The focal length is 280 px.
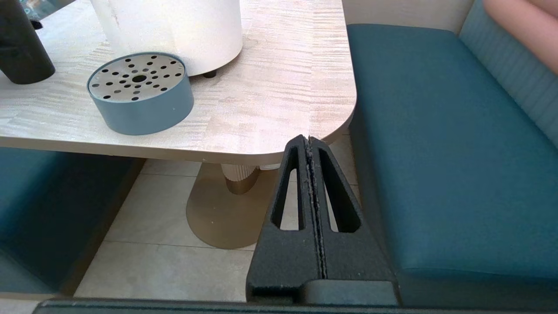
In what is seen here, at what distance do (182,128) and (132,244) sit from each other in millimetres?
815

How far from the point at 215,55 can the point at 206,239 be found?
73.6cm

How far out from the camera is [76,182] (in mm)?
826

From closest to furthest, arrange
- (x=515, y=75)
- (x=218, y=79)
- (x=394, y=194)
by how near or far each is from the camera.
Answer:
(x=218, y=79) → (x=394, y=194) → (x=515, y=75)

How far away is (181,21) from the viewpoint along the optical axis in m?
0.364

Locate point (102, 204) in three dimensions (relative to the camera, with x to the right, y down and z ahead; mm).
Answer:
(-601, 158, 944)

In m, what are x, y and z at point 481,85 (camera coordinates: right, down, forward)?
(0.593, -0.211, 0.813)

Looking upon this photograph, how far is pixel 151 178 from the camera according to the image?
117.0cm

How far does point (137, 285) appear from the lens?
2.877ft

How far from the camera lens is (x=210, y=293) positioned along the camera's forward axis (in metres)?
0.856

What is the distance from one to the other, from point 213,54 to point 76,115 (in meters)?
0.199

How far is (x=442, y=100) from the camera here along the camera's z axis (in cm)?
77.8

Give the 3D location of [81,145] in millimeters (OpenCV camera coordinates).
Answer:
(-235, -15, 329)

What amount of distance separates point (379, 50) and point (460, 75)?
276 mm

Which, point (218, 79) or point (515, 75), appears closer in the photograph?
point (218, 79)

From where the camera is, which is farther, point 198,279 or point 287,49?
point 198,279

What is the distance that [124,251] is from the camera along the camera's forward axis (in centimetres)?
95.6

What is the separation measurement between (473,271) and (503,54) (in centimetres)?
79.4

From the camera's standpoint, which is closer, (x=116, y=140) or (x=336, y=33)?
(x=116, y=140)

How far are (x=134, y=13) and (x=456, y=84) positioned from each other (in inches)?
33.66

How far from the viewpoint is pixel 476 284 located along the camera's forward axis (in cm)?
48.5

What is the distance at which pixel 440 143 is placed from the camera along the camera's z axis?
655mm

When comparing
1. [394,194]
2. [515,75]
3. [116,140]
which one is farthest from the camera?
[515,75]
